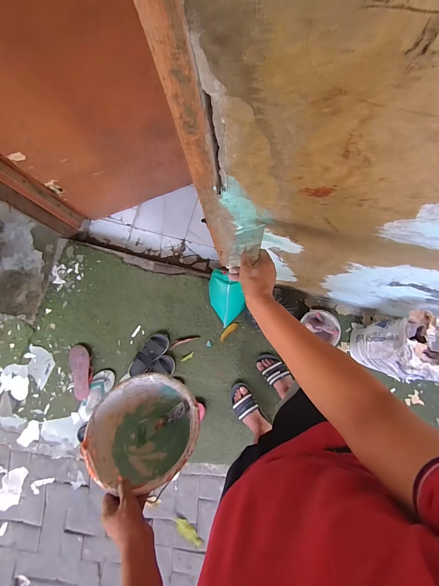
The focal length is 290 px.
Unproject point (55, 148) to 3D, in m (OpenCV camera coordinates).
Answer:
(-0.597, -0.528, 1.051)

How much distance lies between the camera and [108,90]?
982mm

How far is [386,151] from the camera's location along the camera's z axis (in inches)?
13.37

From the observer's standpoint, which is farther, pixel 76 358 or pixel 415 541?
pixel 76 358

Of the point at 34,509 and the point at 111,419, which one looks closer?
the point at 111,419

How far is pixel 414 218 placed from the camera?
0.467 meters

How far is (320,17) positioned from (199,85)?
0.497 feet

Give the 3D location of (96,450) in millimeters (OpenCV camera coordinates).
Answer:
(-270, 346, 648)

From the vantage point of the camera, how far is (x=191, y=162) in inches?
19.66

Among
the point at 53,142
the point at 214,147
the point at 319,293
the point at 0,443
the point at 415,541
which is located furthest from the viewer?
the point at 0,443

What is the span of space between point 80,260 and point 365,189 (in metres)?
1.377

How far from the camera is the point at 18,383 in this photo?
1.468 m

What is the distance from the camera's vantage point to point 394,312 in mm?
1137

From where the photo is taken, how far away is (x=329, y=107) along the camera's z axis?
308mm

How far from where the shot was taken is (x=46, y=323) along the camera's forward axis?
1.456m

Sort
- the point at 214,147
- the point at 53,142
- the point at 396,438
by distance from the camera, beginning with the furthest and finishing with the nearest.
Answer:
the point at 53,142, the point at 214,147, the point at 396,438

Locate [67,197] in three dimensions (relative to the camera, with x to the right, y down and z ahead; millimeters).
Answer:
(-700, -440, 1330)

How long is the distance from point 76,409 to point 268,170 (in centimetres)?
144.7

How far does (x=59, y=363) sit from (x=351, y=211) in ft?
4.860

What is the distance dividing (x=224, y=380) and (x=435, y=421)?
947 millimetres

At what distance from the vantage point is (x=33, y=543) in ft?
4.979

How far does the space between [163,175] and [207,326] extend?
2.564 feet

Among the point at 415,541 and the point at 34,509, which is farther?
the point at 34,509
